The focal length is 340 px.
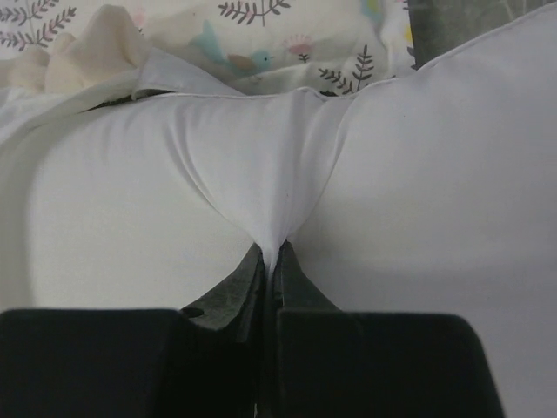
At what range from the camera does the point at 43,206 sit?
8.18 inches

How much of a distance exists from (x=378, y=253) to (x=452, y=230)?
3.3cm

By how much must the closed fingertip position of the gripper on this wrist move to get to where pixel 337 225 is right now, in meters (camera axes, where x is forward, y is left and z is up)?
(0.007, -0.029, 0.010)

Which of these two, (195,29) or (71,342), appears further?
(195,29)

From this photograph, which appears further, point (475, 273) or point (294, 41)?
point (294, 41)

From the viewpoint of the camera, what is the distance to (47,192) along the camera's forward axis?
209 mm

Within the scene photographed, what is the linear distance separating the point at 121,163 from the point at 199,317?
6.20 inches

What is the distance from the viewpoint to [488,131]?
0.494 feet

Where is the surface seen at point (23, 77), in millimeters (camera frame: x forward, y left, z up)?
(279, 217, 107)

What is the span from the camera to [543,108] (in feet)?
0.494

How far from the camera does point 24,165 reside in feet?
0.718

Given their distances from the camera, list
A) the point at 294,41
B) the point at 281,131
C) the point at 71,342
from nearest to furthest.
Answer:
1. the point at 71,342
2. the point at 281,131
3. the point at 294,41

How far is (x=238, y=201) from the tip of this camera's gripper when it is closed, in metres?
0.031

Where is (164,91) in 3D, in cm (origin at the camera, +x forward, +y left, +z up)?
(21.8, 7.8, 7.4)

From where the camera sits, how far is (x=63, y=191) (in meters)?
0.206

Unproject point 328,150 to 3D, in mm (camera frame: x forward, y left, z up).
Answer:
(165, -21, 27)

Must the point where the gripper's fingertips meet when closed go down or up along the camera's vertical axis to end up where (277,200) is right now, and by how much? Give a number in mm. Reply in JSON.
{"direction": "up", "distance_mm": 21}

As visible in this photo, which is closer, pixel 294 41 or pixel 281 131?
pixel 281 131

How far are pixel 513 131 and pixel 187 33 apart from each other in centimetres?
26.4

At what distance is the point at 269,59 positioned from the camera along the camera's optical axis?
298 millimetres

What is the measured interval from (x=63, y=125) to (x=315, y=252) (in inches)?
7.36

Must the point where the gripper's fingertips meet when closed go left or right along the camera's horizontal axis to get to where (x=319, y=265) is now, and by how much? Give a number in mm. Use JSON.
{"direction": "right", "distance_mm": 21}

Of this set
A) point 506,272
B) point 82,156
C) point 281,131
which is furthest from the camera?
point 82,156

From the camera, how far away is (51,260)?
0.201 m

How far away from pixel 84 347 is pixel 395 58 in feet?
0.958

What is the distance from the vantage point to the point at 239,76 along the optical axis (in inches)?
12.46

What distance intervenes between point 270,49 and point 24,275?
0.244m
